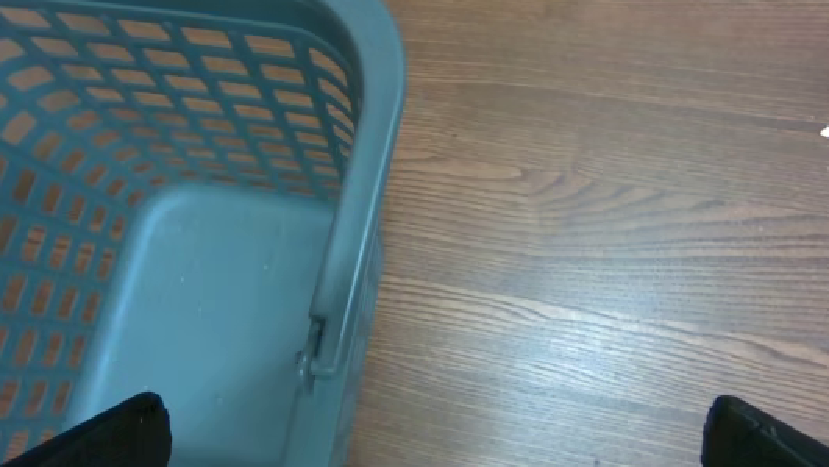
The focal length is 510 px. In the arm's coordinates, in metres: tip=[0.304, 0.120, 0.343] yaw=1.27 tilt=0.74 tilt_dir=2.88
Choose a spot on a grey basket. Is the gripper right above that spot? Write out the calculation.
Grey basket: pixel (166, 96)
Where the gripper would land: (446, 397)
Offset right in the image ≈ -0.175 m
Offset up in the image ≈ 0.182 m
Image right, in the arm's axes = (cos(yaw), sin(yaw)) = (cos(1.27), sin(1.27)) = (0.296, 0.955)
Image up, in the arm's axes = (-sin(yaw), cos(yaw)) = (-0.955, 0.296)
Move = offset right · image right + offset up · image up = -0.175 · (0.296, 0.955) + 0.182 · (-0.955, 0.296) = (-0.226, -0.113) m
New position = tip + move = (0.304, 0.120) + (-0.226, -0.113) = (0.078, 0.007) m
Length of the move = √((-0.226)² + (-0.113)²) = 0.253 m
Lined up (within 0.02 m)? 0.253 ≥ 0.02, so no
